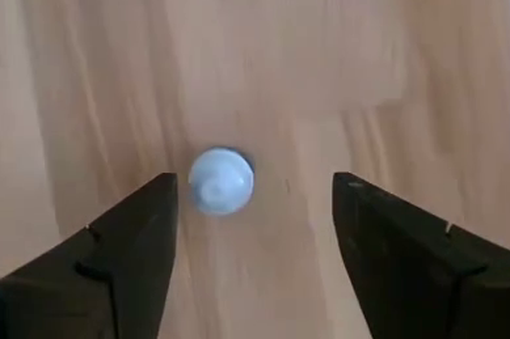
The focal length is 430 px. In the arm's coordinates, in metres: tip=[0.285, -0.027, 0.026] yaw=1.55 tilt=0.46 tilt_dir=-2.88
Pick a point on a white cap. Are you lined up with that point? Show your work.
White cap: at (222, 172)
Going straight down, the gripper lands at: (265, 179)
Error right in the image: about -0.011 m
Error up in the image: about 0.004 m
Image right, in the arm's axes = (cos(yaw), sin(yaw)) = (cos(1.55), sin(1.55)) = (0.021, 1.000)
Image up, in the arm's axes = (-sin(yaw), cos(yaw)) = (-1.000, 0.021)
Move = error right * image right + error up * image up = -0.011 * (0.021, 1.000) + 0.004 * (-1.000, 0.021) = (-0.004, -0.011) m
New position = tip + move = (0.285, -0.027) + (-0.004, -0.011) = (0.281, -0.038) m
Length of the move = sqrt((-0.004)^2 + (-0.011)^2) = 0.012 m
Lined up (within 0.02 m)? 0.012 < 0.02, so yes
